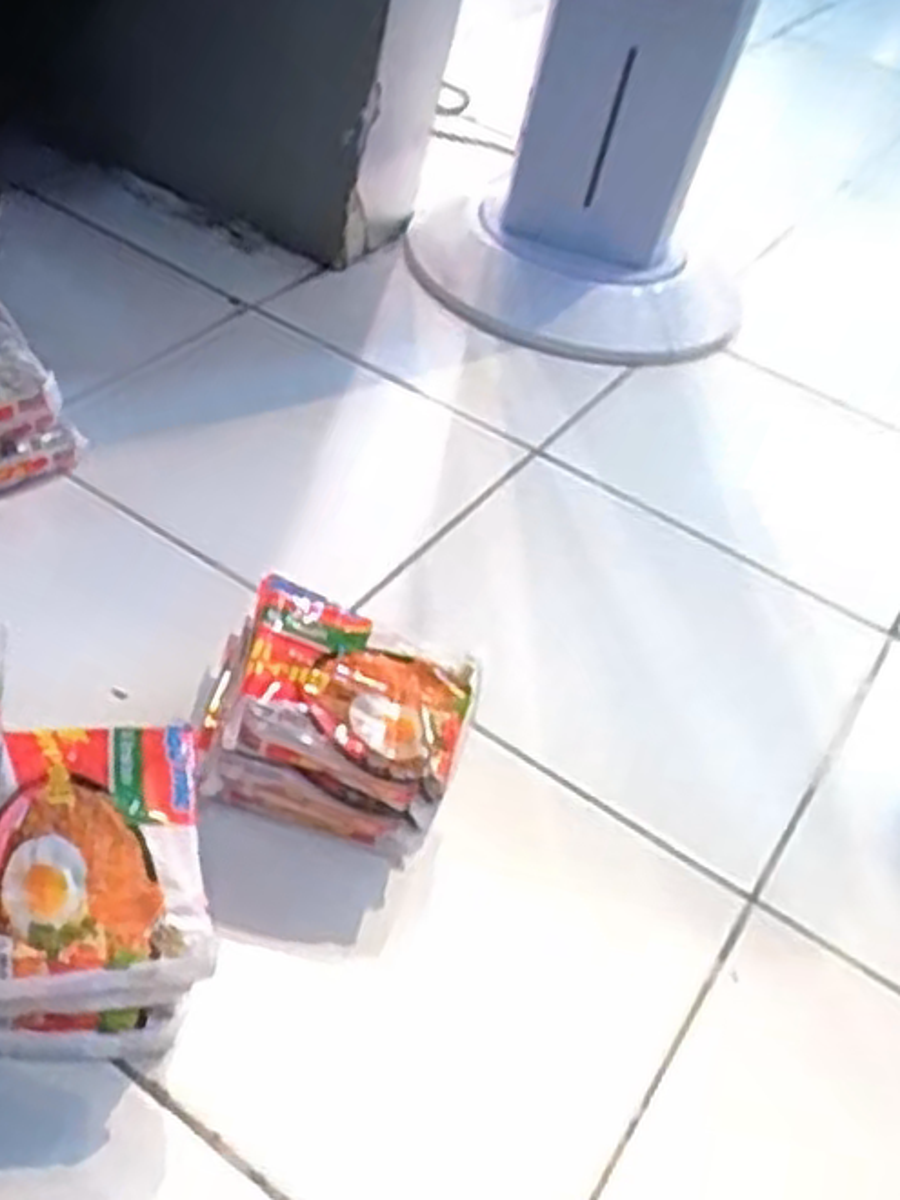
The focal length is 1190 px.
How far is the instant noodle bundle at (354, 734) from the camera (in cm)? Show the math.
Edges: (216, 675), (453, 771)
True size ≈ 13.8 cm
Apparent size = √((453 - 216)² + (771 - 675)²) = 256 px
Depth = focal length × true size / apparent size = 1190 × 13.8 / 256 = 64.1 cm
